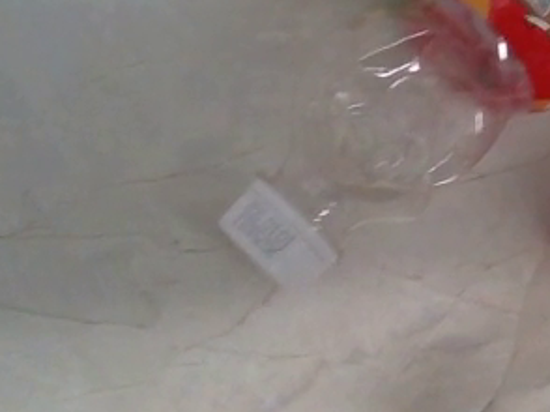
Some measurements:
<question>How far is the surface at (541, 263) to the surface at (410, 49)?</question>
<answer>Estimated: 0.079 m.</answer>
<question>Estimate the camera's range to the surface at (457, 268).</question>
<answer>Roughly 0.229 m.</answer>
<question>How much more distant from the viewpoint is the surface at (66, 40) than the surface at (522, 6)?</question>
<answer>Close to 0.046 m.</answer>
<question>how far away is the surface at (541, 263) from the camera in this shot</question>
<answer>That's 0.215 m.</answer>
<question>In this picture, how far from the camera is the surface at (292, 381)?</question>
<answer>Depth: 0.217 m.</answer>
